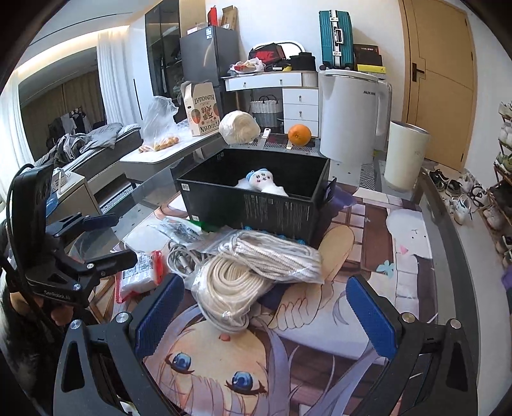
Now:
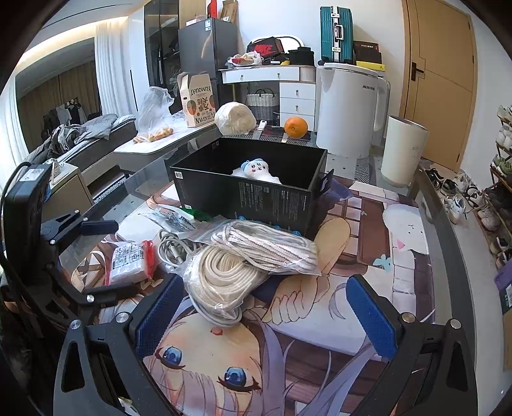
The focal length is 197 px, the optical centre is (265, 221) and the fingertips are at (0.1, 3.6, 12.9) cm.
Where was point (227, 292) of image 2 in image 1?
[234, 301]
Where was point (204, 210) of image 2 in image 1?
[211, 221]
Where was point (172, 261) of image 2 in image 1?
[181, 271]
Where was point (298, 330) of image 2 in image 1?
[303, 336]
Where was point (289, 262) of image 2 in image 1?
[293, 271]
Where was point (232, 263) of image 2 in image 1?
[239, 272]
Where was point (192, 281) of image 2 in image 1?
[201, 291]
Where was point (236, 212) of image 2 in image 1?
[242, 223]
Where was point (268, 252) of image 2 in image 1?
[273, 262]
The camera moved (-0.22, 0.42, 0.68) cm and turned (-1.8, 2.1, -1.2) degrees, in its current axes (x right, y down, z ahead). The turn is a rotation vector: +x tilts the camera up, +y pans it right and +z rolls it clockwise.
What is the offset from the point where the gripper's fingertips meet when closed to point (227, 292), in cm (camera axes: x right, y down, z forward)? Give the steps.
In image 1: (234, 301)
Lens distortion: small
With the camera's turn undone = (234, 301) rotated by (1.8, -2.1, 1.2) degrees = (225, 294)
Shift in x = 225 - 227 = -2 px, too small to triangulate
Depth ≈ 14.0 cm
Right of the camera ≈ -2.9 cm
Down from the camera ≈ 5.4 cm
Offset = (right, down, depth) - fingertips = (-2.9, 5.4, 14.0) - (0.1, 3.6, 12.9) = (-3.0, 1.8, 1.1) cm
Is that point where the fingertips would close? no
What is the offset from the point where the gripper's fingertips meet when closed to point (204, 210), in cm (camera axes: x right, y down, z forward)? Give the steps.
In image 1: (211, 221)
Lens distortion: small
With the camera's turn undone = (211, 221) rotated by (1.8, -2.1, 1.2) degrees = (203, 214)
Shift in y = 214 - 210 = 4 px, too small to triangulate
Depth ≈ 25.4 cm
Right of the camera ≈ -8.2 cm
Down from the camera ≈ -1.5 cm
Offset = (right, down, depth) - fingertips = (-8.2, -1.5, 25.4) - (0.1, 3.6, 12.9) = (-8.3, -5.1, 12.5) cm
Is that point where the fingertips would close? no
